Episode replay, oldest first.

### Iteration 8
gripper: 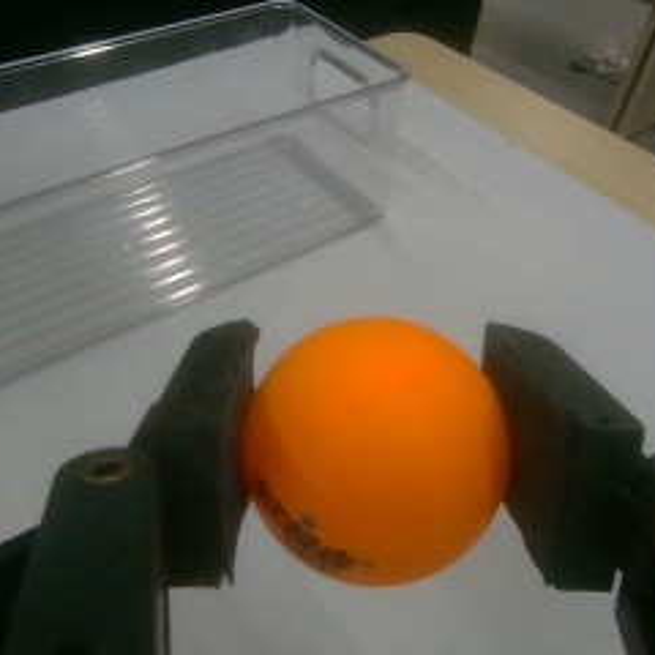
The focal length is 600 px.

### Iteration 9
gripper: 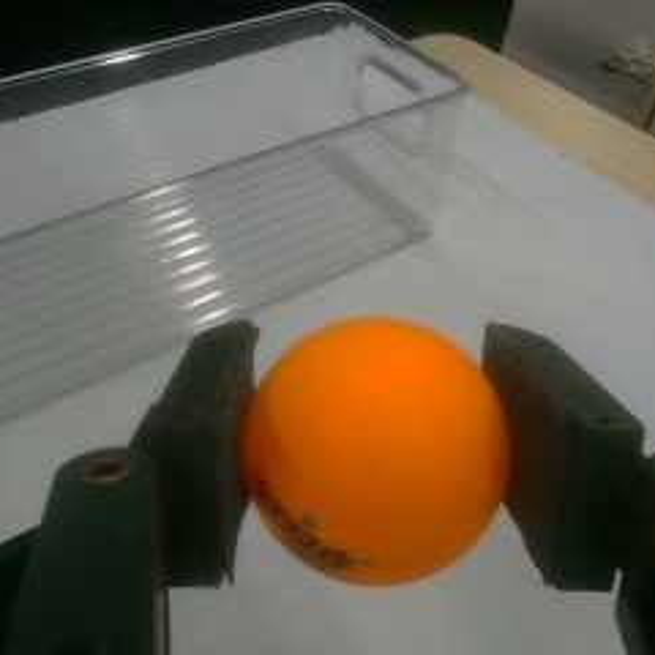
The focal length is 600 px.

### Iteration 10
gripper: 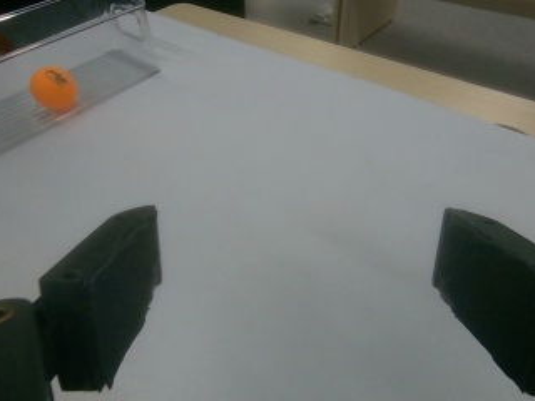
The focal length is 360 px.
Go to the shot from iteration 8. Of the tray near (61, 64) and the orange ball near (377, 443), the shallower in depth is the orange ball.
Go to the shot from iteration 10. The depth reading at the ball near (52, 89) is 33.8 cm.
